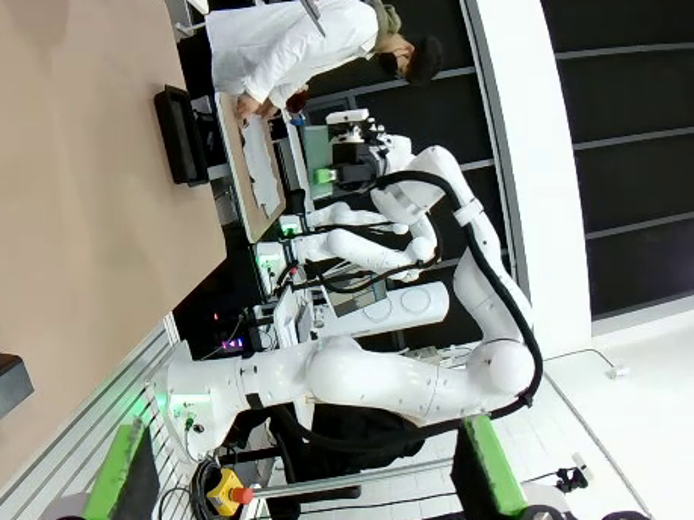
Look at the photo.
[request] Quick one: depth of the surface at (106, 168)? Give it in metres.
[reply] 0.659 metres
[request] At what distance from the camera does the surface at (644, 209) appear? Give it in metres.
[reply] 4.849 metres
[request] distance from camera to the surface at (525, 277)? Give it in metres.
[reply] 4.937 metres
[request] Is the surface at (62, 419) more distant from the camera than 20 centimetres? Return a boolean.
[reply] true
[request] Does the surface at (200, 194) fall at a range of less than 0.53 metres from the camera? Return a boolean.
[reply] false
